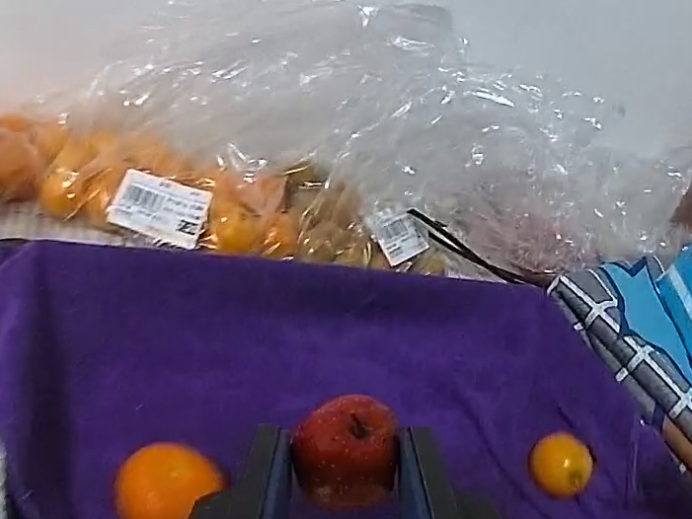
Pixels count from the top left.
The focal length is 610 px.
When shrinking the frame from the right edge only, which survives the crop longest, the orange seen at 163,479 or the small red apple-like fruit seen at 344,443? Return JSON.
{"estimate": "the orange"}
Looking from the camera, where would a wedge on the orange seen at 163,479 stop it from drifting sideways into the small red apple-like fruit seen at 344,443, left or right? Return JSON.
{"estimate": "right"}
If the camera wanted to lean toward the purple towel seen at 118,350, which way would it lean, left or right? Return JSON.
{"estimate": "left"}
